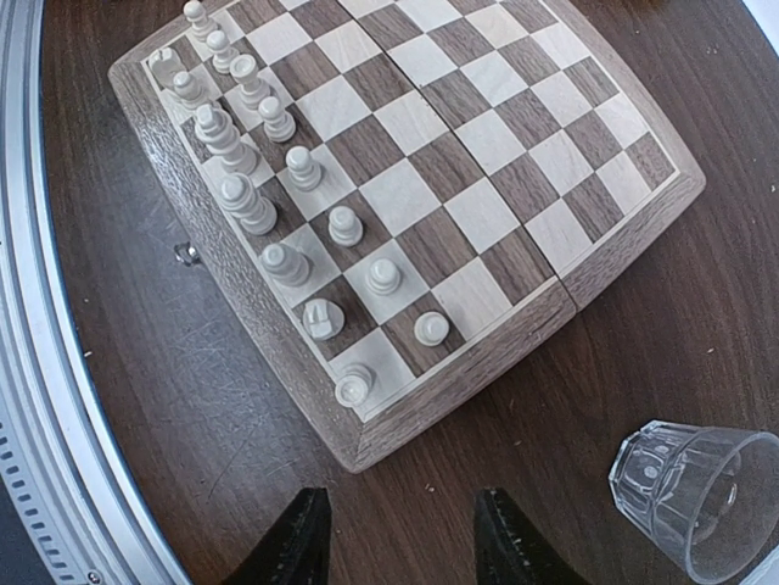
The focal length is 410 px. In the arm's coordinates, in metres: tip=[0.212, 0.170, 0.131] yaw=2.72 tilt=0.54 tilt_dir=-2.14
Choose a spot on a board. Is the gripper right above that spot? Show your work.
Board: pixel (504, 161)
Going straight down, the gripper lands at: (384, 429)
Error right in the picture ≈ 0.064 m
Error up in the picture ≈ 0.133 m
Picture right, in the arm's axes = (cos(yaw), sin(yaw)) = (cos(2.72), sin(2.72)) = (-0.912, 0.409)
Picture up, in the arm's axes = (-sin(yaw), cos(yaw)) = (-0.409, -0.912)
Move = error right × picture right + error up × picture up = 0.064 × (-0.912, 0.409) + 0.133 × (-0.409, -0.912) = (-0.113, -0.095) m
New position = tip + move = (0.212, 0.170) + (-0.113, -0.095) = (0.099, 0.075) m
Length of the move = √((-0.113)² + (-0.095)²) = 0.148 m
Lined up (within 0.02 m)? 0.148 ≥ 0.02, so no
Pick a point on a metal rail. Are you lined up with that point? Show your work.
Metal rail: pixel (88, 521)
Going straight down, the gripper lands at: (384, 429)
Error right in the picture ≈ -0.200 m
Error up in the picture ≈ -0.083 m
Picture right, in the arm's axes = (cos(yaw), sin(yaw)) = (cos(2.72), sin(2.72)) = (-0.912, 0.409)
Picture up, in the arm's axes = (-sin(yaw), cos(yaw)) = (-0.409, -0.912)
Move = error right × picture right + error up × picture up = -0.200 × (-0.912, 0.409) + (-0.083) × (-0.409, -0.912) = (0.216, -0.006) m
New position = tip + move = (0.212, 0.170) + (0.216, -0.006) = (0.428, 0.164) m
Length of the move = √(0.216² + (-0.006)²) = 0.216 m
Lined up (within 0.02 m)? 0.216 ≥ 0.02, so no
